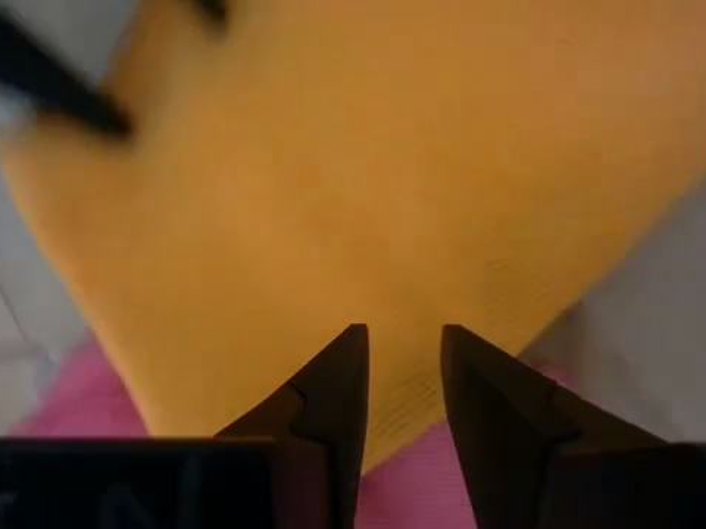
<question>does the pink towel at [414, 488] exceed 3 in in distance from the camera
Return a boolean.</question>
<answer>True</answer>
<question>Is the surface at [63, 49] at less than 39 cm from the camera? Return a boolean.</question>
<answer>True</answer>
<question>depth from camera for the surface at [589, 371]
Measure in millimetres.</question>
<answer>Close to 120 mm.</answer>
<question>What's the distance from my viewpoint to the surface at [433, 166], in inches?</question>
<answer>Roughly 5.0 in from the viewpoint.</answer>
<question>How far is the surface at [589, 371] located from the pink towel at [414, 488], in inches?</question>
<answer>Around 2.3 in.</answer>
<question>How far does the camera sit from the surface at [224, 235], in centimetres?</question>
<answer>About 14.8 cm.</answer>
